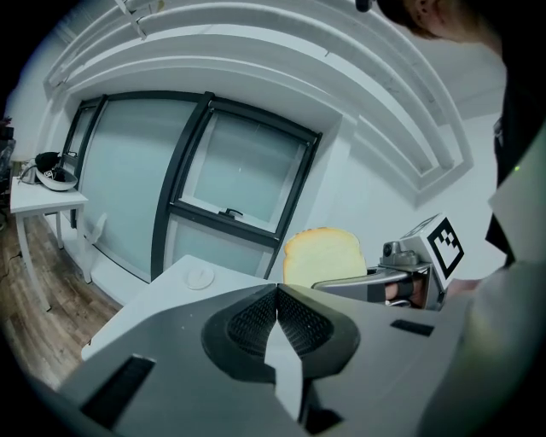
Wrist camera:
Estimate depth: the plate at x=200, y=277. Round it. About 0.46 meters.
Estimate depth: the bread at x=323, y=257. Round it. About 0.15 meters.
Estimate depth: the spot at x=273, y=230. Round it. About 0.96 meters.
Estimate depth: the spot at x=360, y=161. Round it. About 0.67 meters.
Estimate depth: the spot at x=298, y=121. Round it. About 0.79 meters.
Estimate depth: the spot at x=337, y=166. Round it. About 0.61 meters.
What's the camera depth reading for the spot at x=217, y=149? Round it. About 0.82 meters.
Who's farther from the camera here, the spot at x=278, y=149 or the spot at x=366, y=294? The spot at x=278, y=149.
